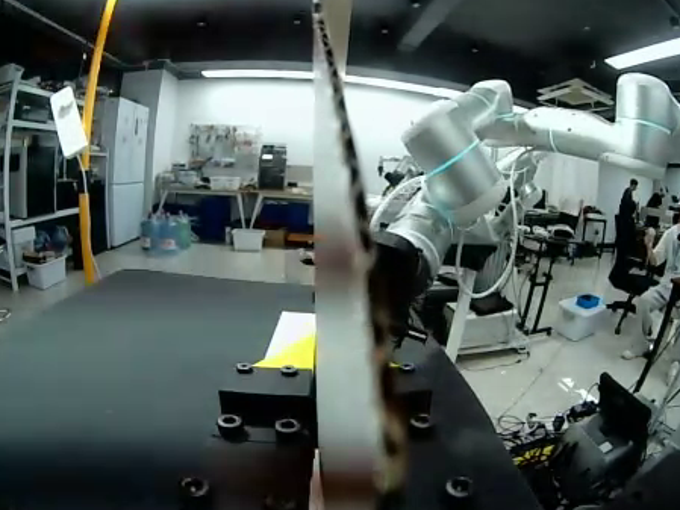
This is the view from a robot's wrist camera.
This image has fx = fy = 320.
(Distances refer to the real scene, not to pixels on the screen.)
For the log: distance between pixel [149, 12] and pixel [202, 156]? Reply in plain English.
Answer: The distance of pixel [149, 12] from pixel [202, 156] is about 2.486 meters.
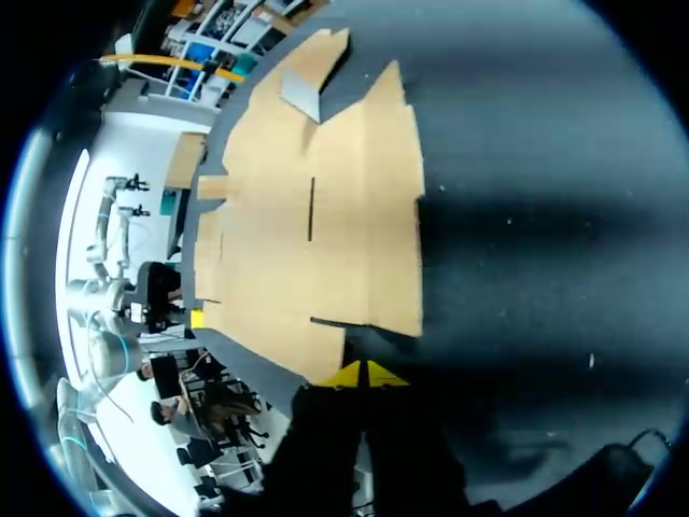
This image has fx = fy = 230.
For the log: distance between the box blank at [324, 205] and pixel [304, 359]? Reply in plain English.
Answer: The distance of the box blank at [324, 205] from pixel [304, 359] is about 0.099 meters.
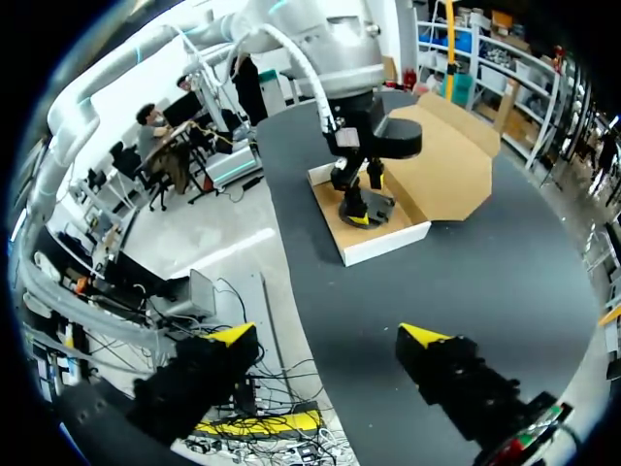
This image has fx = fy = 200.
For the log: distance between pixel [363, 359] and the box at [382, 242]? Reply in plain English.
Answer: The distance of pixel [363, 359] from the box at [382, 242] is about 0.164 meters.
